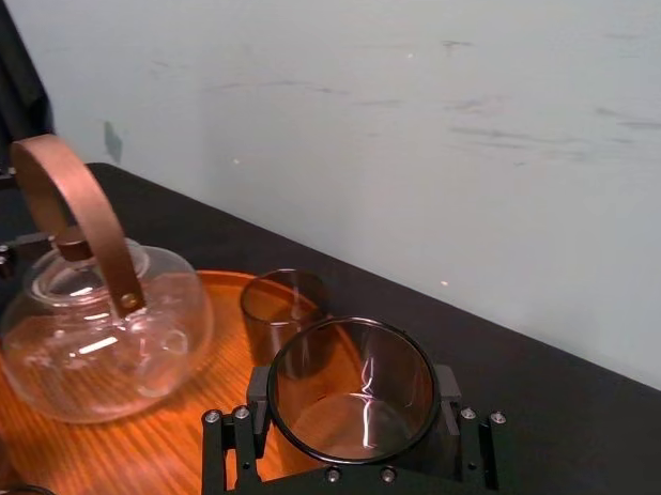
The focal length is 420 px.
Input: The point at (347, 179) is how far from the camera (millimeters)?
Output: 441 mm
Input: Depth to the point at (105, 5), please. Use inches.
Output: 23.6 in
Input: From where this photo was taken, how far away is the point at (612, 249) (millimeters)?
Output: 302 mm
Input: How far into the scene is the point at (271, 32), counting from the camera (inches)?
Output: 16.7 in
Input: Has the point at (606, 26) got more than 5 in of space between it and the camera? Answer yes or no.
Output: yes
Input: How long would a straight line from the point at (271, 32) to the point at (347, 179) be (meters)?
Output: 0.165 m
